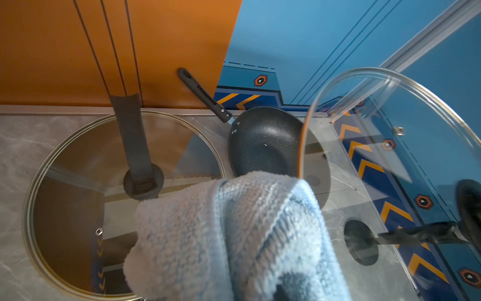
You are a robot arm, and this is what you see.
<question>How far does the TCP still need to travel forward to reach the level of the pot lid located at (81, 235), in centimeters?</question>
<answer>12.1 cm</answer>
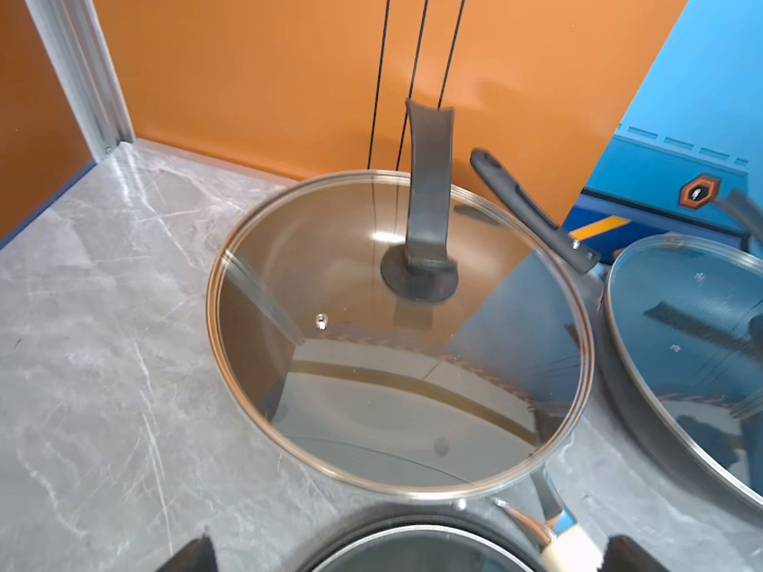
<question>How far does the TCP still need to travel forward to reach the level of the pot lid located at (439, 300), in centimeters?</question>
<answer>21.6 cm</answer>
